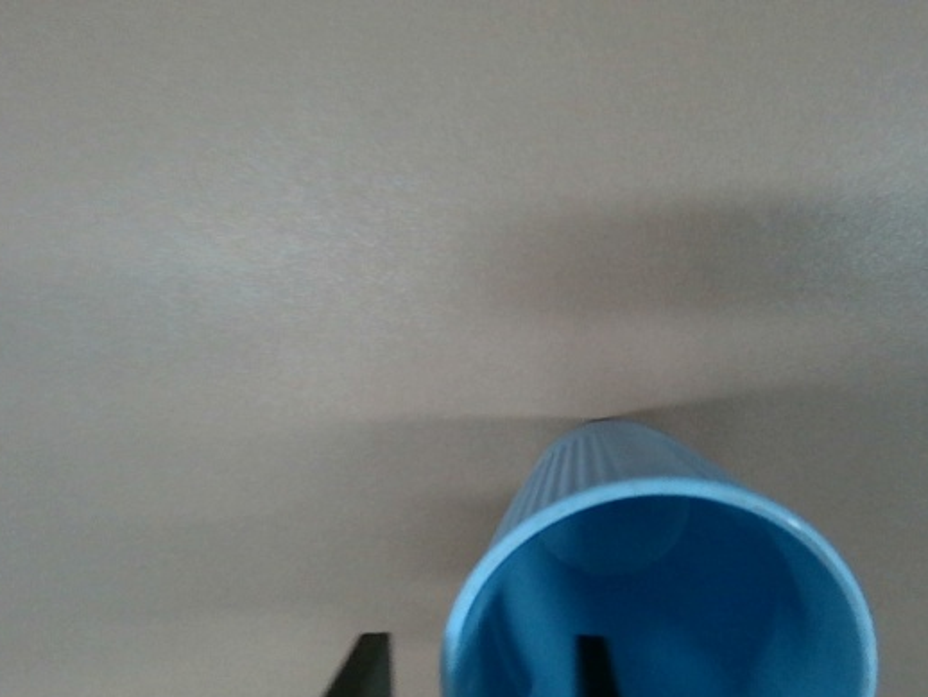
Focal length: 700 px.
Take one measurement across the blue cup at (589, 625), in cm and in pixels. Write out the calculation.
Actual size ~ 7.4 cm
Opposite edges: (443, 659), (845, 566)
Apparent size = sqrt((845 - 443)**2 + (659 - 566)**2) = 413 px
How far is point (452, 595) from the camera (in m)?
0.235
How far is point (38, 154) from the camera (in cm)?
20.3
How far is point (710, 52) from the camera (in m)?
0.192
